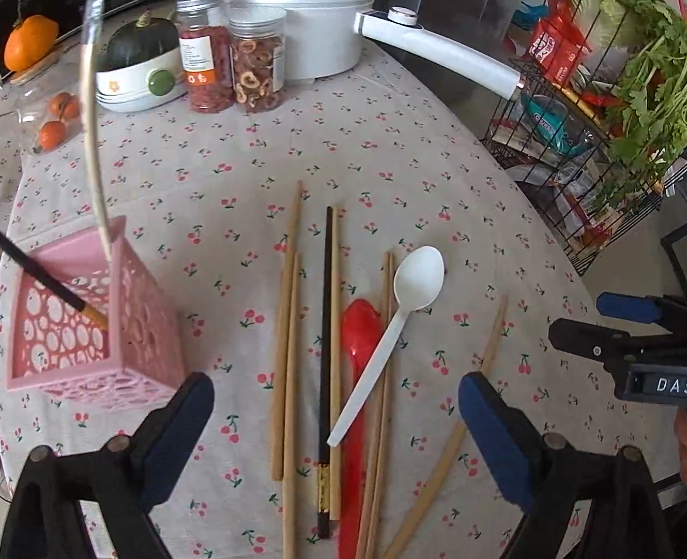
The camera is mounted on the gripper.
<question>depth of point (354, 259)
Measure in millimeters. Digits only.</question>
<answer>247</answer>
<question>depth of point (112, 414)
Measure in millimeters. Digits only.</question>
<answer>163</answer>
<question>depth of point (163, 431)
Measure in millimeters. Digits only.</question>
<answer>71</answer>
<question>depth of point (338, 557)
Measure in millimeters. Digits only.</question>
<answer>142</answer>
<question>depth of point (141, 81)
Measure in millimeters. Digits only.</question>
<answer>256</answer>
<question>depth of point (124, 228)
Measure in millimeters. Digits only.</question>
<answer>123</answer>
